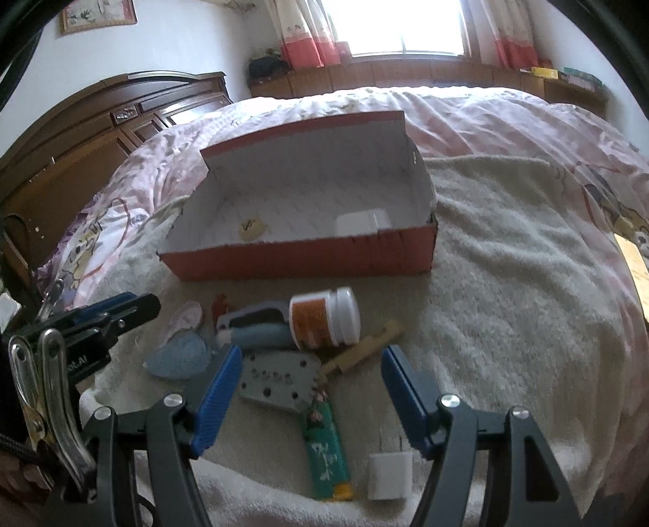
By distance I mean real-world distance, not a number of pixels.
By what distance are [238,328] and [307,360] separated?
0.065 meters

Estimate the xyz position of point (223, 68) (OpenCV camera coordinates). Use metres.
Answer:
(-0.808, -1.675, 1.605)

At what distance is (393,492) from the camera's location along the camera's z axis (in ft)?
0.308

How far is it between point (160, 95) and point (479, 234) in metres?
1.673

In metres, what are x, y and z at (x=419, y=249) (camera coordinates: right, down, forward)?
(0.073, -0.012, 0.191)

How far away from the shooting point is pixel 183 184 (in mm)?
485

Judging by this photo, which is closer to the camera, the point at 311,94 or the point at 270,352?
the point at 270,352

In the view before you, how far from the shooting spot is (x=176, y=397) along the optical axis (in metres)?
0.067

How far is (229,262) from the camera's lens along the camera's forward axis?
234 mm

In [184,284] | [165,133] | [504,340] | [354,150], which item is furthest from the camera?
[165,133]

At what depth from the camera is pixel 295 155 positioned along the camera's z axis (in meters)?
0.315

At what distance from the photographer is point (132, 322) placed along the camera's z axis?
0.128 metres

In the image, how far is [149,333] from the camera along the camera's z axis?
234mm

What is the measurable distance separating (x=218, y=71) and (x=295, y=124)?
205.3 centimetres

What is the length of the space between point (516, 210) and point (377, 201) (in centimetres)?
17.3

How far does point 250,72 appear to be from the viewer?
1928 millimetres

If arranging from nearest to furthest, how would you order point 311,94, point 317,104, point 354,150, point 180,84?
point 354,150 < point 317,104 < point 180,84 < point 311,94

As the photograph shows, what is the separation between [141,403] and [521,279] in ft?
1.218

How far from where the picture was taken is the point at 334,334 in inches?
6.47

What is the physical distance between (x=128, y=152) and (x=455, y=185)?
124.0cm

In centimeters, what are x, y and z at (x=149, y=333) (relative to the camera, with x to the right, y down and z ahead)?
(-19.4, 7.5, 23.3)

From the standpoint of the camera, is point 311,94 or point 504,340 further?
point 311,94

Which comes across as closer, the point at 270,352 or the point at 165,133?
the point at 270,352
